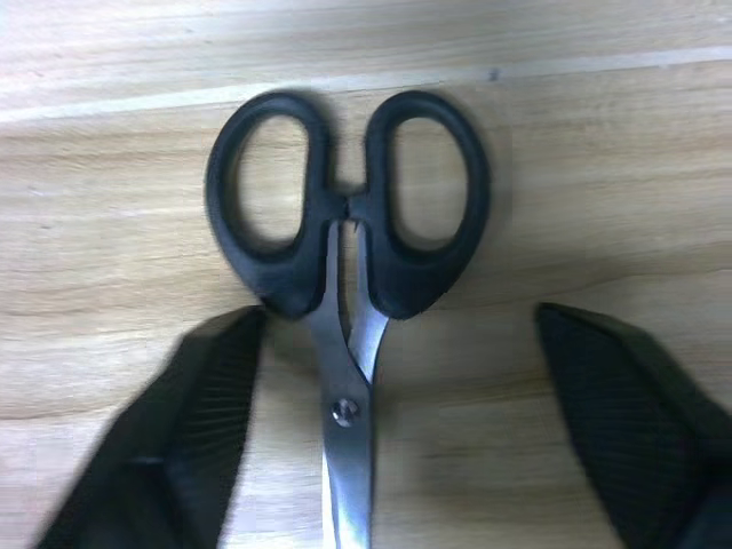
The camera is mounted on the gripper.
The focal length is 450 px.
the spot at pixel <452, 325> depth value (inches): 4.1
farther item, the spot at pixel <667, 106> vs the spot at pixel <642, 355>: spot at pixel <667, 106>
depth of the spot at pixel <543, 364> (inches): 4.0
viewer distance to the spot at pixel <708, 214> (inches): 4.1
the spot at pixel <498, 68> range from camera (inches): 4.3
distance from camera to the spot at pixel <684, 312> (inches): 4.1
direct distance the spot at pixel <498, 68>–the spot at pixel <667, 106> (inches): 1.6
